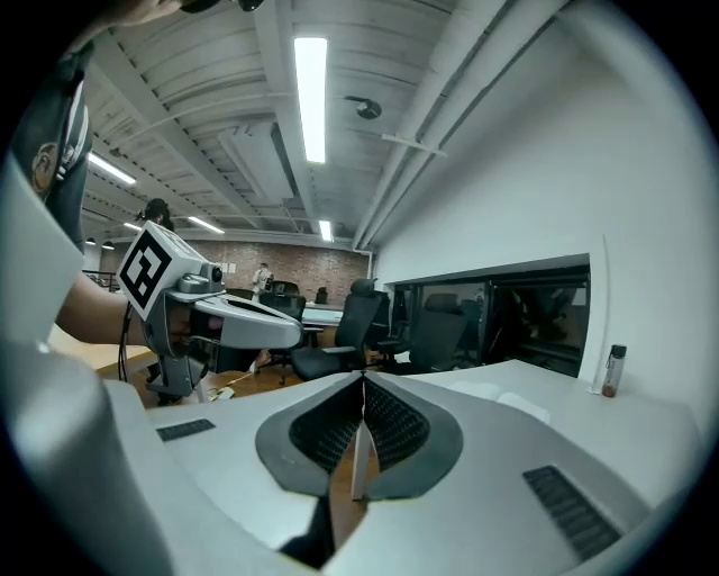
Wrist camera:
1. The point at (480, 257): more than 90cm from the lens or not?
yes
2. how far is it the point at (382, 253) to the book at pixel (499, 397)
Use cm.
Somewhere around 396.2cm.
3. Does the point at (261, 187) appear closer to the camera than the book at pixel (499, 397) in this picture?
no
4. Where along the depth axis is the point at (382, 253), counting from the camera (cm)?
I'd say 418.4cm.
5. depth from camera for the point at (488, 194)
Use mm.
Roughly 1119mm.
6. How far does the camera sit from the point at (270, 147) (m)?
I'd say 1.444m.
